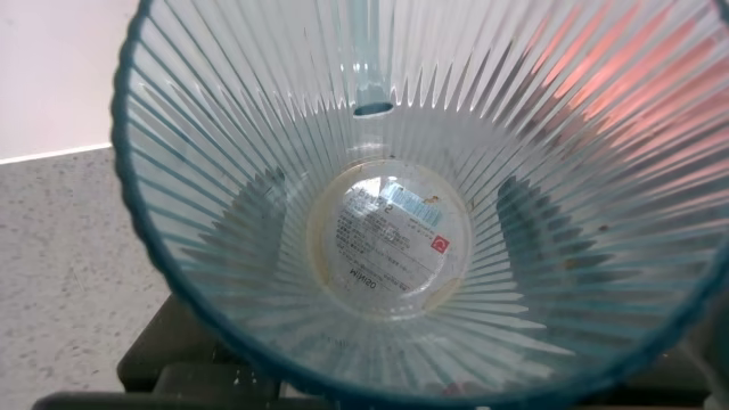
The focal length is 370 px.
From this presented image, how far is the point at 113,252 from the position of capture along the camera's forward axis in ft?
1.028

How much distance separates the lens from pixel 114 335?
278mm

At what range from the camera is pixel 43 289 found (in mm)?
299

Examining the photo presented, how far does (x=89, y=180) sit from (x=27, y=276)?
97mm

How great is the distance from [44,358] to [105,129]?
210 millimetres

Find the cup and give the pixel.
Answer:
(399, 194)

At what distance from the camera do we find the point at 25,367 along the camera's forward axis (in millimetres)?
270

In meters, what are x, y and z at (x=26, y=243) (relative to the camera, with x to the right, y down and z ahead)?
(-0.293, 0.035, 0.323)

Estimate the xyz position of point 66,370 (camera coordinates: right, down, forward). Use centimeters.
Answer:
(-21.3, 12.2, 26.7)

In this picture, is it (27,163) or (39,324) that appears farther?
(27,163)

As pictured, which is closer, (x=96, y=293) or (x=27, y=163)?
(x=96, y=293)

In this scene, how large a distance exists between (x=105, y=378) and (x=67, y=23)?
0.269 metres

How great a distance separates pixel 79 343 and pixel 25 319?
0.178 feet

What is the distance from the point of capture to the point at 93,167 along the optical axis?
0.361 meters

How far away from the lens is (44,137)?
0.354m

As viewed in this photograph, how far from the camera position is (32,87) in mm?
311

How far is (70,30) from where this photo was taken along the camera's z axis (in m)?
0.284
